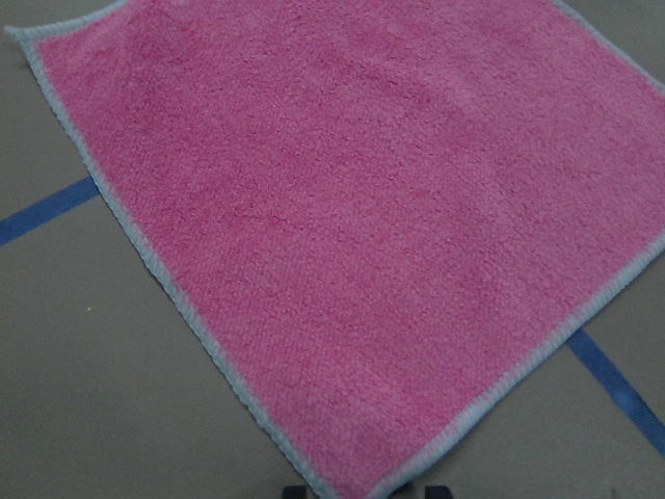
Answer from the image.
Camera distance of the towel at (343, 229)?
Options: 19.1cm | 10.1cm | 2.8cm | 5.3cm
19.1cm
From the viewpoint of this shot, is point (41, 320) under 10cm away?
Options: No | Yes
No
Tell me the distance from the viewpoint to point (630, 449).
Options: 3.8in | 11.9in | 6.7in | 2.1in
6.7in
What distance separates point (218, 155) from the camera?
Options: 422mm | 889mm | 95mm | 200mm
200mm
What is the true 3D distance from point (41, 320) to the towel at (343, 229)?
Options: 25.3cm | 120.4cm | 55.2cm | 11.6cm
11.6cm
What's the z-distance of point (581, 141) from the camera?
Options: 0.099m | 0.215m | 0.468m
0.215m
